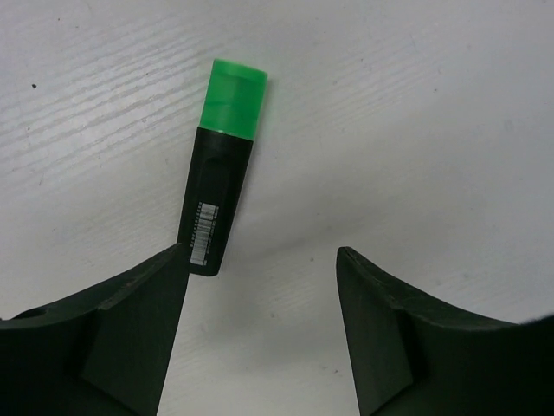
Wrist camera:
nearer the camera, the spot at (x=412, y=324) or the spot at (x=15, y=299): the spot at (x=412, y=324)
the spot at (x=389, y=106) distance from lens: 17.4 cm
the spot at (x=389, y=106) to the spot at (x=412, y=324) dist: 13.6 cm
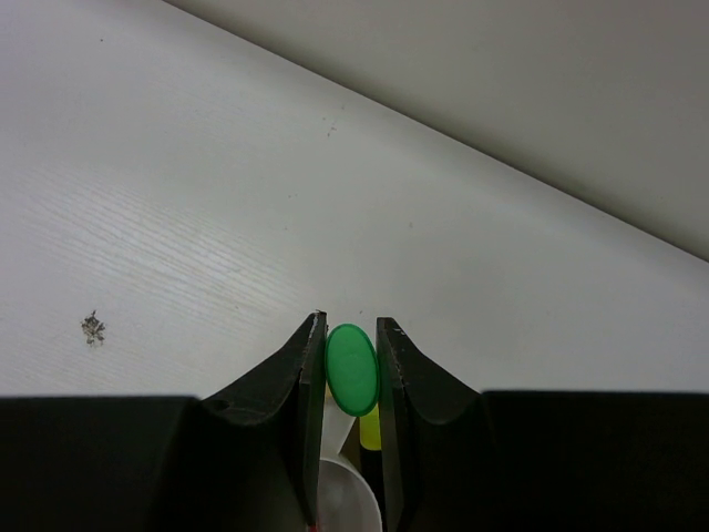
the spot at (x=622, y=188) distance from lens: 36.5 cm
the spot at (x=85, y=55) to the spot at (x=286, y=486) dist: 39.1 cm
